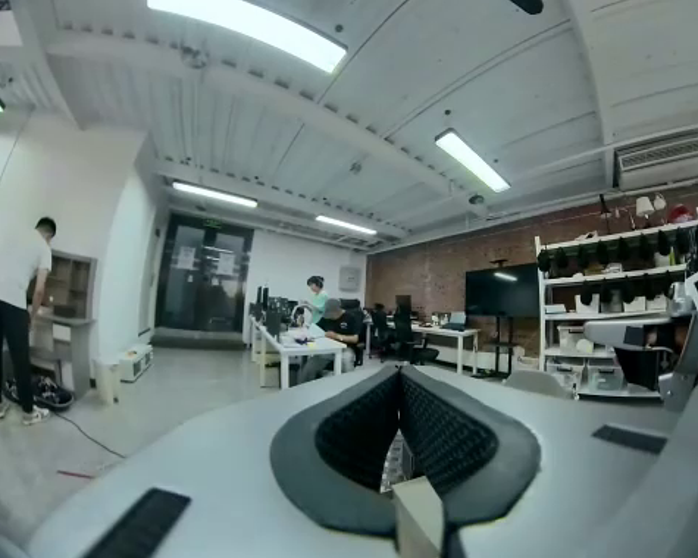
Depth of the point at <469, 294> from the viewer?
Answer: 3.19 metres
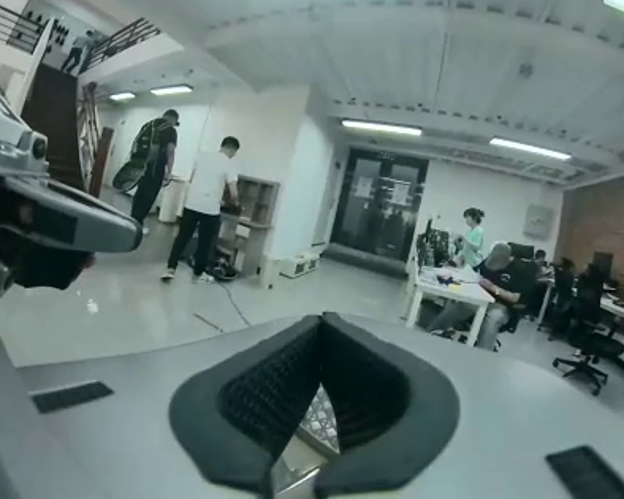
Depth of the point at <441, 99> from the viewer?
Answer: 2.52 metres
